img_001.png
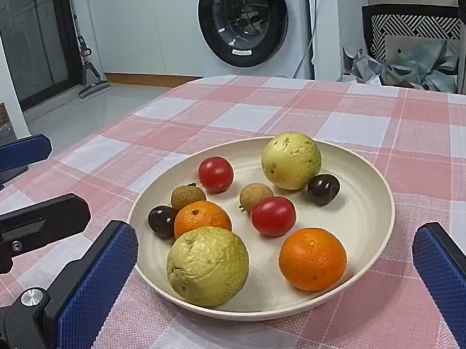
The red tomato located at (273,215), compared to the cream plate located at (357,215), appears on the left side in the image.
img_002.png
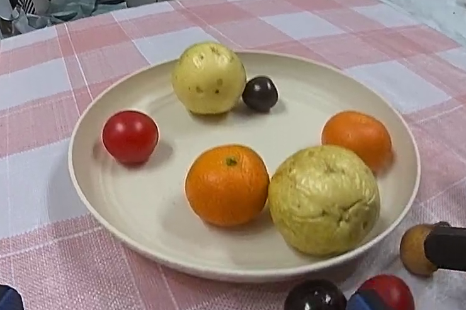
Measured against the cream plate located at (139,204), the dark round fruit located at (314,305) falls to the right in the image.
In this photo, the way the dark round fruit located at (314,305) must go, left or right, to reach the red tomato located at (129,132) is left.
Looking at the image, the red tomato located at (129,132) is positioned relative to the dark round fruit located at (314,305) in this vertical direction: up.
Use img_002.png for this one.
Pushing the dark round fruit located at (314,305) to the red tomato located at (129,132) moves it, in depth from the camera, farther
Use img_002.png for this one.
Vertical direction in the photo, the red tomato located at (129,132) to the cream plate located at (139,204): down.
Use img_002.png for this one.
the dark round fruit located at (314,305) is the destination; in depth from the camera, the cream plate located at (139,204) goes closer
